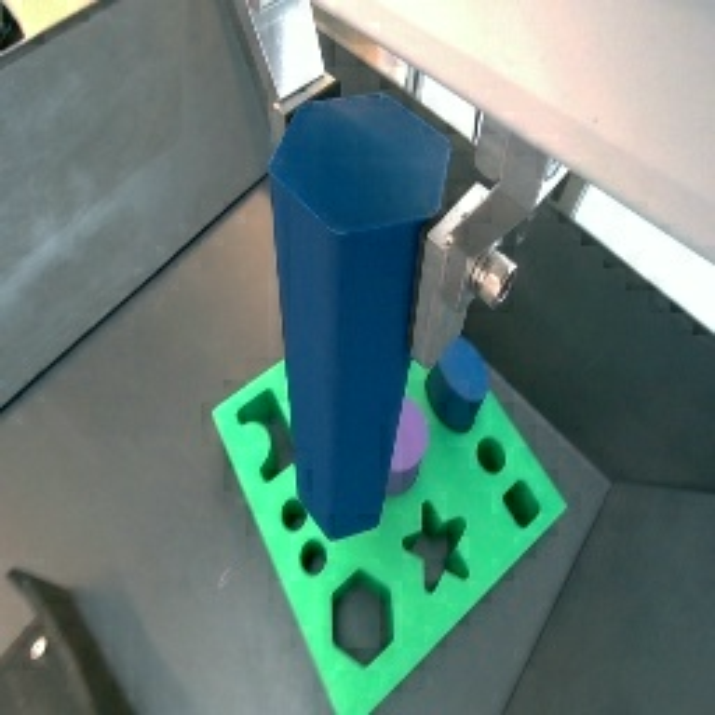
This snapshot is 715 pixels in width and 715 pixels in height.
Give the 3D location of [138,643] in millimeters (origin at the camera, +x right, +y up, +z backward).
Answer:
(-183, -186, -374)

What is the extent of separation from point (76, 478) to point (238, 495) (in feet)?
0.531

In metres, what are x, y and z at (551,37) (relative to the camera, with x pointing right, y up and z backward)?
(0.031, 0.036, -0.066)

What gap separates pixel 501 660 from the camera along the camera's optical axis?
0.374 meters

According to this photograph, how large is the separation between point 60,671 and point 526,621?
39.9 cm

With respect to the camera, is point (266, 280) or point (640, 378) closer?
point (640, 378)

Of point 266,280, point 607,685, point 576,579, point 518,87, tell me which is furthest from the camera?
point 266,280

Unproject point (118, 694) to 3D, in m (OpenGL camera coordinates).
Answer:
(-0.187, -0.205, -0.349)

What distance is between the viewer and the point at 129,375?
471 millimetres

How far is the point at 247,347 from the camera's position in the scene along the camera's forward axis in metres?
0.488

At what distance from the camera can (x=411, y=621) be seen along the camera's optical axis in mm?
340

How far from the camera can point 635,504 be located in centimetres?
40.5

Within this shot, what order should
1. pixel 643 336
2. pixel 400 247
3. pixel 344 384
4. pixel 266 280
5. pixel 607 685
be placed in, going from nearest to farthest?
pixel 400 247, pixel 344 384, pixel 607 685, pixel 643 336, pixel 266 280

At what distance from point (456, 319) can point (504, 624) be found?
13.22 inches

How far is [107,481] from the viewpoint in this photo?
16.80 inches

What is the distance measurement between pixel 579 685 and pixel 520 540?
89 millimetres

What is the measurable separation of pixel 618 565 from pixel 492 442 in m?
0.130

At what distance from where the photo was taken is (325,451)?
0.173m

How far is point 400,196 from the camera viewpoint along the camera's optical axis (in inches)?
4.39

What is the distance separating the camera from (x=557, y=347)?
424 millimetres

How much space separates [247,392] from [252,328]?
10.0 centimetres

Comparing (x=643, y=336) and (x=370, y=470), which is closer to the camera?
(x=370, y=470)

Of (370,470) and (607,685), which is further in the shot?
(607,685)
